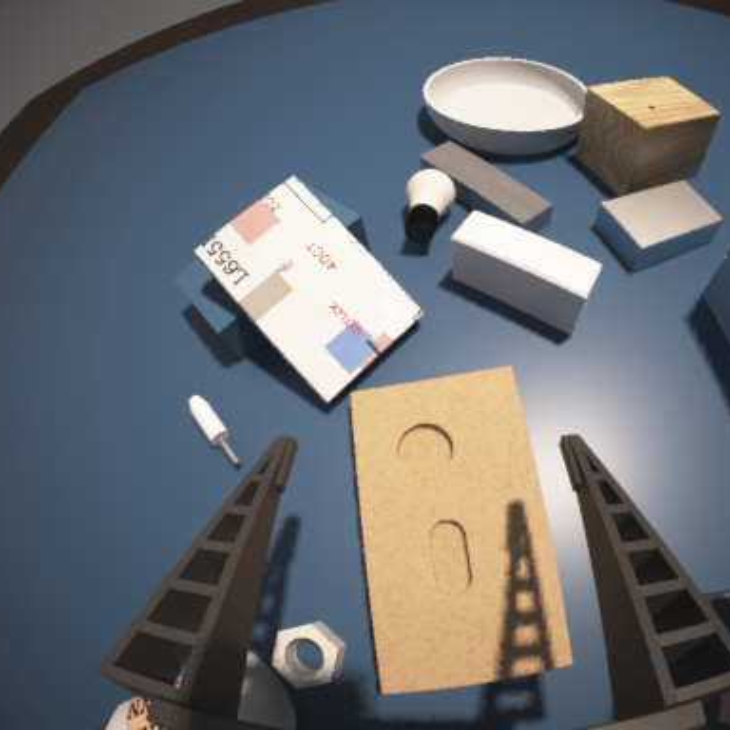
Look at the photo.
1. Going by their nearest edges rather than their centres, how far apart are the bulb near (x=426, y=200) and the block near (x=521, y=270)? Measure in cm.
1.9
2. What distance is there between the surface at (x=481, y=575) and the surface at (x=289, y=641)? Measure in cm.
8.2
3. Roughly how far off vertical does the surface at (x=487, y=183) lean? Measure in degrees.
89
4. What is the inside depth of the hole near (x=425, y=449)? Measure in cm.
0.4
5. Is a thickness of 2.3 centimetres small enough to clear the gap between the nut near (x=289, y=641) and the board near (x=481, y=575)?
no
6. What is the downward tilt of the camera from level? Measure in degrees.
60
